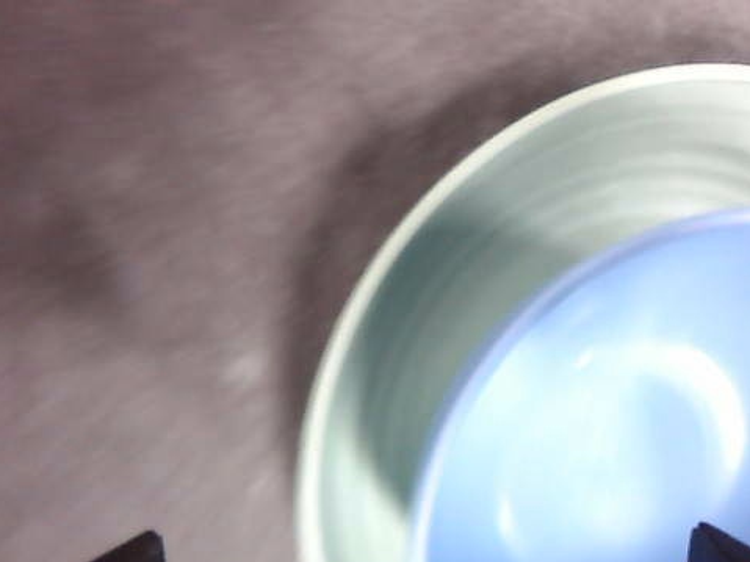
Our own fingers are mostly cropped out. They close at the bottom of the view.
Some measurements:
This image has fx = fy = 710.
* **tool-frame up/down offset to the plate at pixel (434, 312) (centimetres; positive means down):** -2.2
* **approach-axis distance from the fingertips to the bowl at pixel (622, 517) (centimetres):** 6.7
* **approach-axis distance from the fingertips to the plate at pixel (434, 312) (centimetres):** 7.3
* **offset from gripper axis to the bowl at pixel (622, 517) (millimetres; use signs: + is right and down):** (53, 35)
